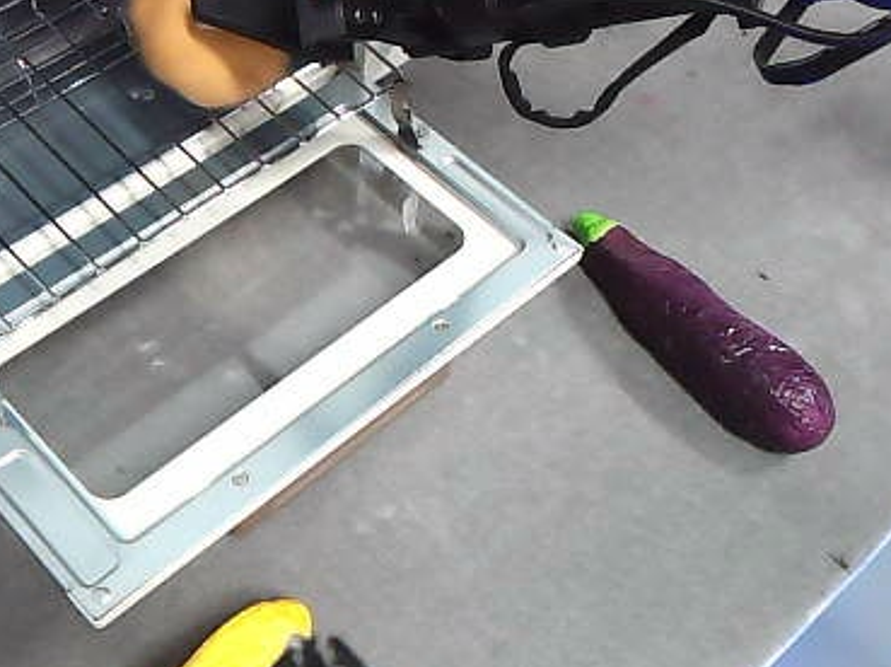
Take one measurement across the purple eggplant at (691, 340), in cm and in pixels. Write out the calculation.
Actual size ≈ 4.1 cm
Edge pixels: (668, 372), (721, 300)
Size in the image = √((721 - 668)² + (372 - 300)²) = 89 px
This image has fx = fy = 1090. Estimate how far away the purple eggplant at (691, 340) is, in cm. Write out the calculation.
Distance from the camera = focal length · actual size / size in the image = 1090 · 4.1 / 89 = 50.2 cm
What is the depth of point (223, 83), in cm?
48.3
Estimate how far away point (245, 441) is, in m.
0.47
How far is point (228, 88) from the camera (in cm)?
48.7
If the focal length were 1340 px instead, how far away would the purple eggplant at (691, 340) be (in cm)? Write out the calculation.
Distance from the camera = focal length · actual size / size in the image = 1340 · 4.1 / 89 = 61.7 cm
